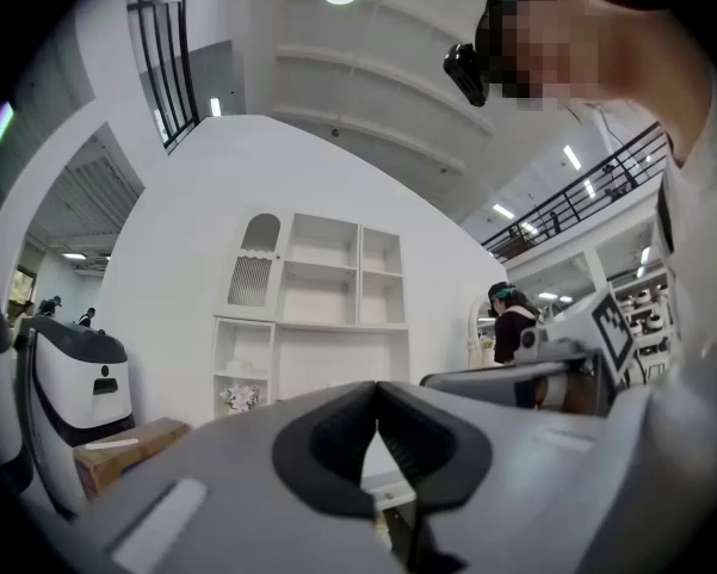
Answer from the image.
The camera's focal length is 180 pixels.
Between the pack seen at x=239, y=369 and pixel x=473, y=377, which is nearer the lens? pixel x=473, y=377
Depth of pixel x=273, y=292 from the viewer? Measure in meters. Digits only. 0.827
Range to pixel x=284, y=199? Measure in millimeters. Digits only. 1284
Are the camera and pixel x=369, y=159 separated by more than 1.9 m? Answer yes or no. yes
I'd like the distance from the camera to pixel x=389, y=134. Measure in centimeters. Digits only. 372.7
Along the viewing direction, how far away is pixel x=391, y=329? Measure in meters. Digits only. 0.987
